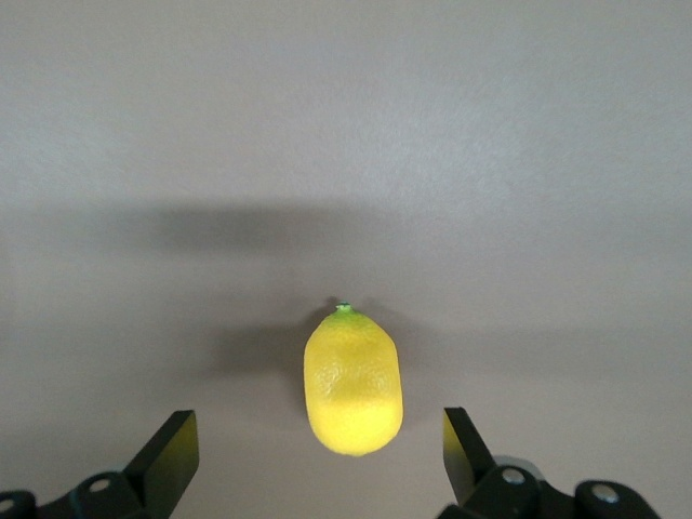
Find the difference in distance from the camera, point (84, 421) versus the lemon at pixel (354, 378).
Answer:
Point (84, 421) sits 6.8 cm further back.
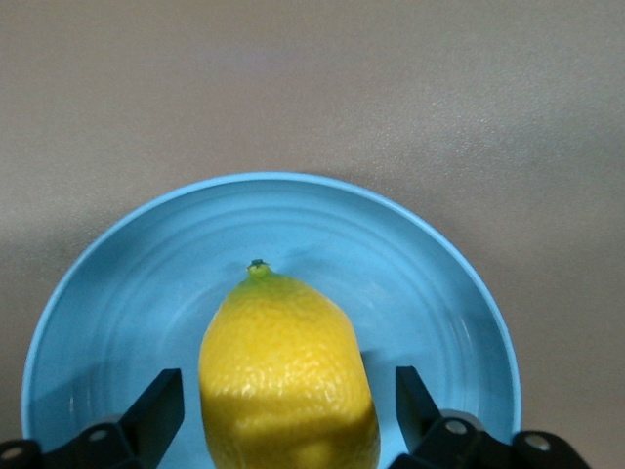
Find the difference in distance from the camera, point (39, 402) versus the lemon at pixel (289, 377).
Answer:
Point (39, 402) sits 3.2 cm further back.
